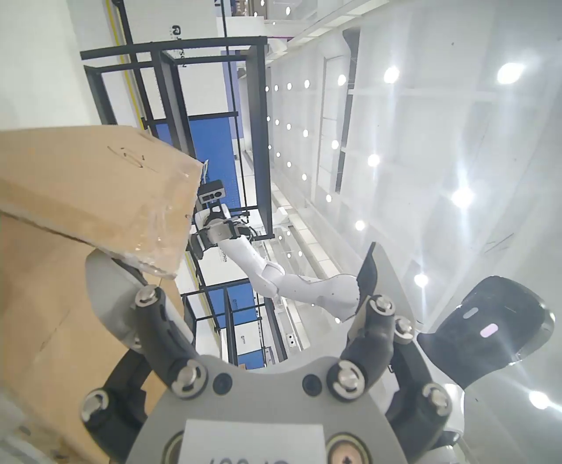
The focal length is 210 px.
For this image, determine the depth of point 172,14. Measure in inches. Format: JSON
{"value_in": 78.2}
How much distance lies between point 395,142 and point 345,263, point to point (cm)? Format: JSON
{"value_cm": 310.2}
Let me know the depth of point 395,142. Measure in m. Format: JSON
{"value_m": 4.043}
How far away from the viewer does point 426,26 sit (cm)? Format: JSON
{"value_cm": 300.1}
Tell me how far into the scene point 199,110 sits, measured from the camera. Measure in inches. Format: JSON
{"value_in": 99.2}
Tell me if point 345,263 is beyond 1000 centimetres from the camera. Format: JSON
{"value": false}
